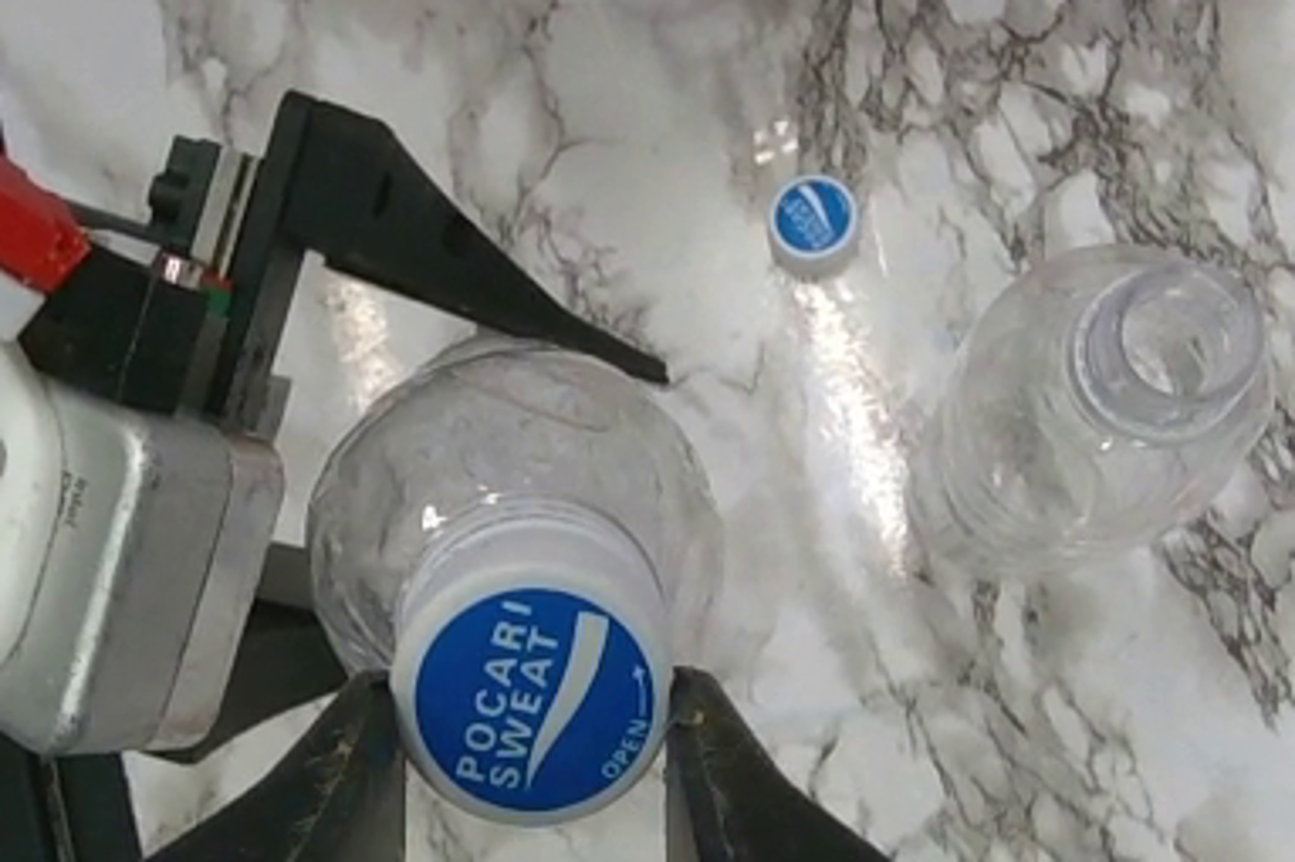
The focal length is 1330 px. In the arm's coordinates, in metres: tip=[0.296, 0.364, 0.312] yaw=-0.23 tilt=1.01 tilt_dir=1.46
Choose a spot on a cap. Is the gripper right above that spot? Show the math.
Cap: pixel (535, 671)
Going straight down, the gripper lands at: (539, 699)
Error right in the picture ≈ 0.004 m
Error up in the picture ≈ 0.003 m
Picture right, in the arm's axes = (cos(yaw), sin(yaw)) = (cos(-0.23), sin(-0.23)) = (0.974, -0.228)
Picture up, in the arm's axes = (-sin(yaw), cos(yaw)) = (0.228, 0.974)
Move = error right * picture right + error up * picture up = 0.004 * (0.974, -0.228) + 0.003 * (0.228, 0.974) = (0.005, 0.002) m
Target = tip + move = (0.296, 0.364) + (0.005, 0.002) = (0.301, 0.366) m
Distance to move = sqrt(0.005^2 + 0.002^2) = 0.005 m
Lined up (within 0.02 m)? 0.005 < 0.02, so yes
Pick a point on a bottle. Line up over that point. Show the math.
Bottle: pixel (1107, 390)
Going straight down, the gripper lands at: (539, 699)
Error right in the picture ≈ 0.082 m
Error up in the picture ≈ 0.054 m
Picture right, in the arm's axes = (cos(yaw), sin(yaw)) = (cos(-0.23), sin(-0.23)) = (0.974, -0.228)
Picture up, in the arm's axes = (-sin(yaw), cos(yaw)) = (0.228, 0.974)
Move = error right * picture right + error up * picture up = 0.082 * (0.974, -0.228) + 0.054 * (0.228, 0.974) = (0.092, 0.034) m
Target = tip + move = (0.296, 0.364) + (0.092, 0.034) = (0.388, 0.398) m
Distance to move = sqrt(0.092^2 + 0.034^2) = 0.098 m
Lined up before moving (within 0.02 m)? 0.098 >= 0.02, so no
